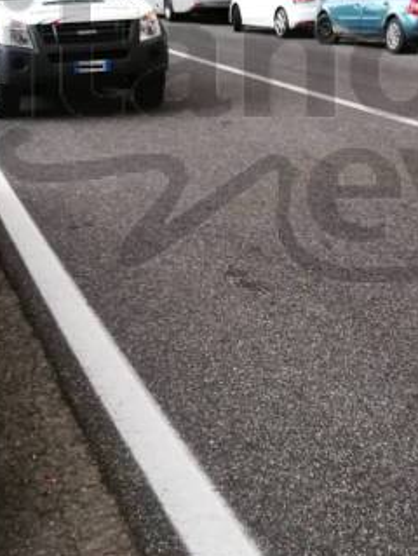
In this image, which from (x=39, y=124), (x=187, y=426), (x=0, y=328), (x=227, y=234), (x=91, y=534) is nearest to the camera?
(x=91, y=534)

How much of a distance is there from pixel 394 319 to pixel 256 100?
6.95 m

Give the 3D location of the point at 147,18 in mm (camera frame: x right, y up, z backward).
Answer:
(-621, 2596, -10296)

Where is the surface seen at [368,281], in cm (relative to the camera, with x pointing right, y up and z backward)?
(76, -1, -504)

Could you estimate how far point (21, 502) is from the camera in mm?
3072

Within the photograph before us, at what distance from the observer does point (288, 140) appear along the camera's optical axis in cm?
875

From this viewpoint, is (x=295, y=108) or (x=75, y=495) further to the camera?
(x=295, y=108)

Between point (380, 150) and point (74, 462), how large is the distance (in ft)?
18.0

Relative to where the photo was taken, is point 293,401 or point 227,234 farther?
point 227,234

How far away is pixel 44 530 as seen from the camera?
115 inches

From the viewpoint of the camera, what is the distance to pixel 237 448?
3.38m

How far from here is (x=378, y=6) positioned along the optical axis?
17260mm

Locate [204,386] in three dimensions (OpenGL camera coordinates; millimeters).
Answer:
(-16, -380, -3845)

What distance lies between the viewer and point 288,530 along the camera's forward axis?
2930mm

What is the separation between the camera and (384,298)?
4.77 m

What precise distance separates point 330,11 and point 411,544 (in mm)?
16855

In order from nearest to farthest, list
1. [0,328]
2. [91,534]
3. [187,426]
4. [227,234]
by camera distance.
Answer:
[91,534] < [187,426] < [0,328] < [227,234]

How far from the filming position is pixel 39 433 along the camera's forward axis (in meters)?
3.49

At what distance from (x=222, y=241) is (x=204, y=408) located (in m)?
2.14

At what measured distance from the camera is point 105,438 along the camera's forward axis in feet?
11.4

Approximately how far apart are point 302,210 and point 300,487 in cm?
337

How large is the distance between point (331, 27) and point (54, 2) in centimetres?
960

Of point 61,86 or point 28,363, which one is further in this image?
point 61,86
